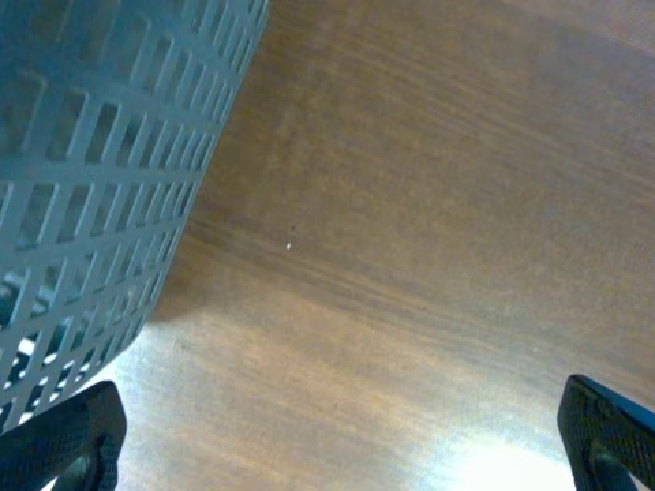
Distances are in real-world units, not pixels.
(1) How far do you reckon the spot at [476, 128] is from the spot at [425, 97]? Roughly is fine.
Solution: Close to 48 mm.
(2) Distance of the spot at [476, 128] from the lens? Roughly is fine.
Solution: 348 mm.
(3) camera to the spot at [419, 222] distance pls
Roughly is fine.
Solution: Close to 360 mm.
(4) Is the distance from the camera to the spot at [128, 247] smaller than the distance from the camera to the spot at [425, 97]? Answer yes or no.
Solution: yes
